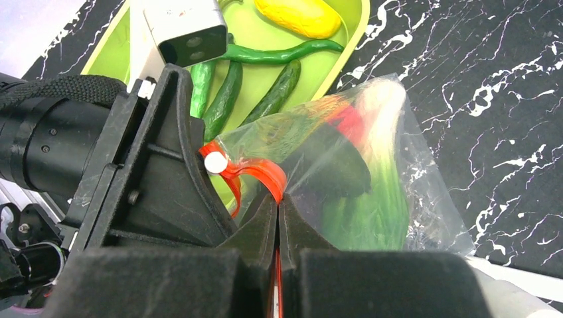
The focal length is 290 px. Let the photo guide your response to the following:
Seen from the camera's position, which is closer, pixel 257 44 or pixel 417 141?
pixel 417 141

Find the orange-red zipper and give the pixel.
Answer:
(255, 171)

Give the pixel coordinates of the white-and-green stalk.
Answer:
[382, 192]

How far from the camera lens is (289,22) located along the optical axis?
15.01 inches

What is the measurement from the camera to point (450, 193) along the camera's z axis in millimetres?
363

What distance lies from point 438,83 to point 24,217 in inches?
25.82

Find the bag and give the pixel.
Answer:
(398, 185)

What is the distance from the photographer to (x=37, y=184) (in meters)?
0.152

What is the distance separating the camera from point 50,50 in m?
0.483

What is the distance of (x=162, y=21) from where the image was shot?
0.527 feet

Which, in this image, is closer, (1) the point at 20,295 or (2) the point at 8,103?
(2) the point at 8,103

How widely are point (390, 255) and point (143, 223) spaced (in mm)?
127

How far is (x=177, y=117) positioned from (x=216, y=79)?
30.6 centimetres

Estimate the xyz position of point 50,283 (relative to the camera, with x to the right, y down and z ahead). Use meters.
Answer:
(-0.332, 0.174, 0.407)

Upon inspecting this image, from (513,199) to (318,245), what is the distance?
385 millimetres

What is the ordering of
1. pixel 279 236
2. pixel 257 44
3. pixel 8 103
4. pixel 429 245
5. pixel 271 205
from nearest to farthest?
1. pixel 279 236
2. pixel 271 205
3. pixel 8 103
4. pixel 429 245
5. pixel 257 44

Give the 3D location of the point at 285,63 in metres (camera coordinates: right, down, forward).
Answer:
(0.004, -0.138, 0.405)

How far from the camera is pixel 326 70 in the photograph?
1.287 ft

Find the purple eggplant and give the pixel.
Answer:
(332, 165)

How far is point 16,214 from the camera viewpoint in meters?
0.462

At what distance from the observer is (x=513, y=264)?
13.60 inches

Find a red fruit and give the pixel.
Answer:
(348, 122)
